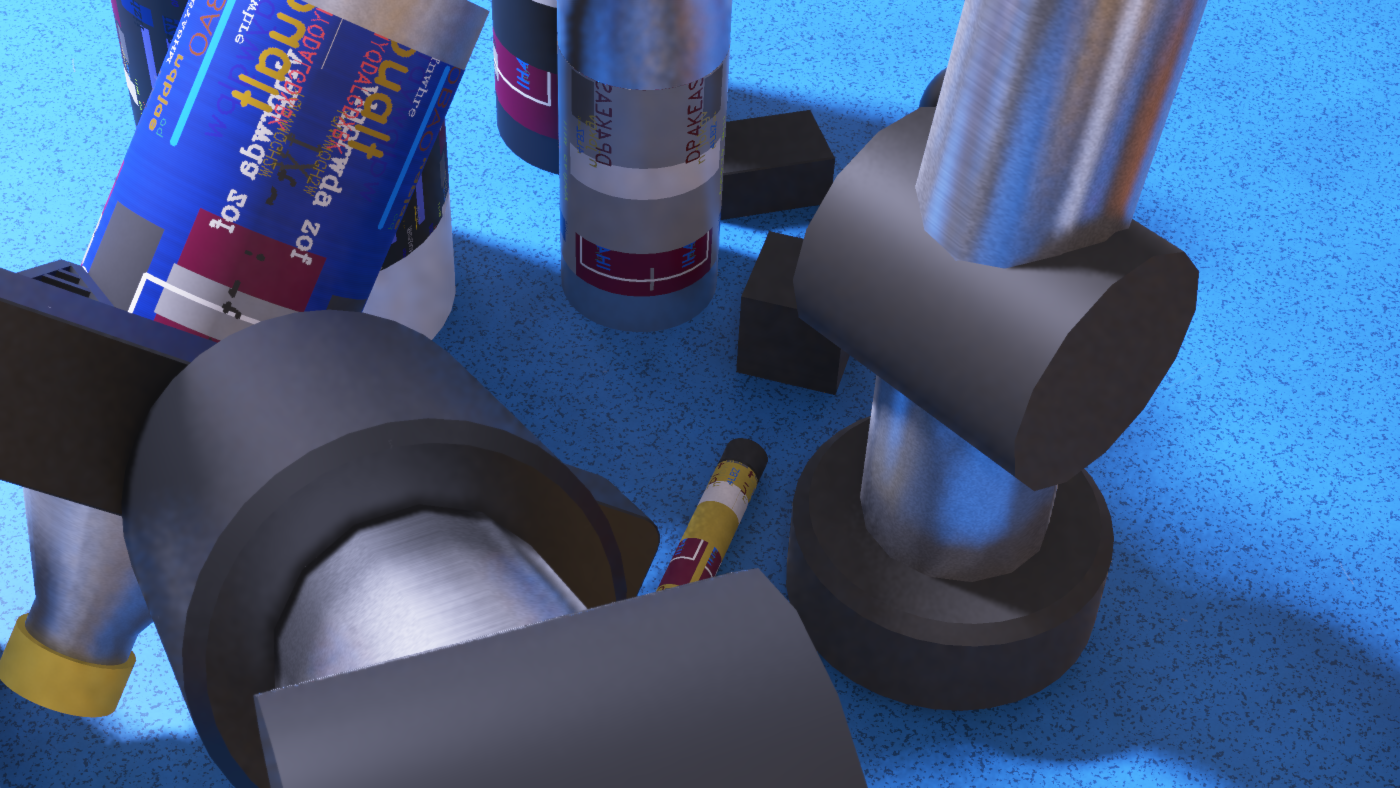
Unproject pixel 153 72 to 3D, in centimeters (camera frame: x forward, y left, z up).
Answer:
(55.1, 14.5, 8.5)

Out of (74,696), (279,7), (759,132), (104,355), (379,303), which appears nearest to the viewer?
(104,355)

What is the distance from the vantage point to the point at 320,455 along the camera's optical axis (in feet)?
1.030

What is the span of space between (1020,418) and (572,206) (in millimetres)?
206

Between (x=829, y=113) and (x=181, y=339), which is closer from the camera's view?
(x=181, y=339)

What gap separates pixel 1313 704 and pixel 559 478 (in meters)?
0.298

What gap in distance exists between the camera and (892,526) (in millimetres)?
529

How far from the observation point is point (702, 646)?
0.829ft

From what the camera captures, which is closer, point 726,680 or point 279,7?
point 726,680

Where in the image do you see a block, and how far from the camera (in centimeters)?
(775,165), 67.3 centimeters

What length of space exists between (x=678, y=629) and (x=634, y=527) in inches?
6.48

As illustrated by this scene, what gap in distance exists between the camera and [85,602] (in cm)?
48.9

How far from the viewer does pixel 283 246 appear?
466mm

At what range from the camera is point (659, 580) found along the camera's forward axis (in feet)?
1.883

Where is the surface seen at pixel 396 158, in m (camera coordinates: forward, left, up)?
(0.476, 0.070, 0.054)

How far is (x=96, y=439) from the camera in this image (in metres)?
0.373

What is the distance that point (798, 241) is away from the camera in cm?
62.9

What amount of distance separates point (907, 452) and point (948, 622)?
0.047 m
